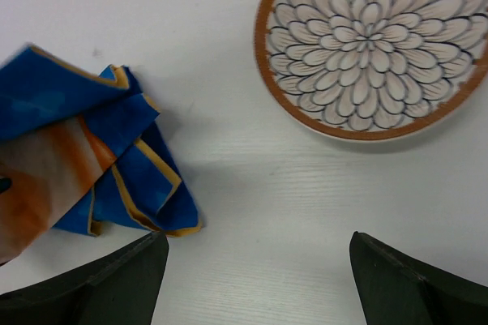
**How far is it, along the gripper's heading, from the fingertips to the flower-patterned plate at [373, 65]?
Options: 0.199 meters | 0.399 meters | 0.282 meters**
0.199 meters

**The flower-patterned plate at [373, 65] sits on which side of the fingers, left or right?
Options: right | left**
right

